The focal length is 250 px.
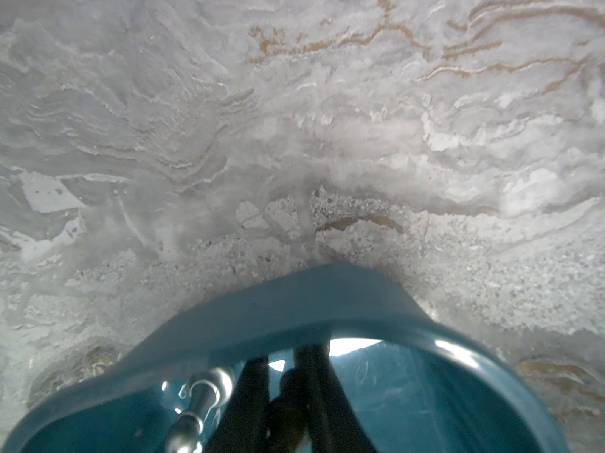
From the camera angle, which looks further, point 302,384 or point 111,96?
point 111,96

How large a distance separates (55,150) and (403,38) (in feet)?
0.56

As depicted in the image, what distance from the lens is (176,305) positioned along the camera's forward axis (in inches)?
5.25

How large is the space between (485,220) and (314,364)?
93 millimetres

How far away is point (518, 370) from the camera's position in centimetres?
12.7

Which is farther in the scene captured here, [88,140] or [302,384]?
[88,140]

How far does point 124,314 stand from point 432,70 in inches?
7.33

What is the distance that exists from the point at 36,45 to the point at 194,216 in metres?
0.11

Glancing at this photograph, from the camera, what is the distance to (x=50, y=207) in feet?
0.42

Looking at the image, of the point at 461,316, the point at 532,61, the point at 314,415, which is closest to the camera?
the point at 314,415

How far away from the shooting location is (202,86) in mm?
110

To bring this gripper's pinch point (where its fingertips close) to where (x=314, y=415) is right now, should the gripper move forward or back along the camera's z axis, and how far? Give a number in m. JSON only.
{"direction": "back", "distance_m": 0.028}

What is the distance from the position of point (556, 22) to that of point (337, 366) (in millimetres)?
161

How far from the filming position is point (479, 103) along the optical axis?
105 mm

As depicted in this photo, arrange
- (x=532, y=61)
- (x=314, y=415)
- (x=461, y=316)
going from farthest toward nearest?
(x=461, y=316) → (x=532, y=61) → (x=314, y=415)

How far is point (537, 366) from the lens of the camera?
0.13 m

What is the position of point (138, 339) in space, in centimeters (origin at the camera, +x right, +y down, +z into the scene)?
(-9.1, 5.8, 13.9)

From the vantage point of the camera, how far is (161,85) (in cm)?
11.1

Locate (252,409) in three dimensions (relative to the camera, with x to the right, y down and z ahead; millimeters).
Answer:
(-13, 43, 66)

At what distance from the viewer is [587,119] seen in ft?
0.34

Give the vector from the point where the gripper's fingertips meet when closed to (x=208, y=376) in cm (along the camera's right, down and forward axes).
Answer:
(-4.1, 2.1, 2.5)

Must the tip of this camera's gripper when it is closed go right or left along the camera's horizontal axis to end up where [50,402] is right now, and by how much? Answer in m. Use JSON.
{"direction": "left", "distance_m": 0.065}

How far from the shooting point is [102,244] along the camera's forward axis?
0.13 meters

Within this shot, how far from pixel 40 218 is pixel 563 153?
0.812 feet

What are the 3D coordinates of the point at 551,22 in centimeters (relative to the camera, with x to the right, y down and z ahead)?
(9.4, -7.3, 9.7)

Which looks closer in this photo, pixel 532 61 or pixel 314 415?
pixel 314 415

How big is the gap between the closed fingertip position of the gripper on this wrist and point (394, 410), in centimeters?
7.1
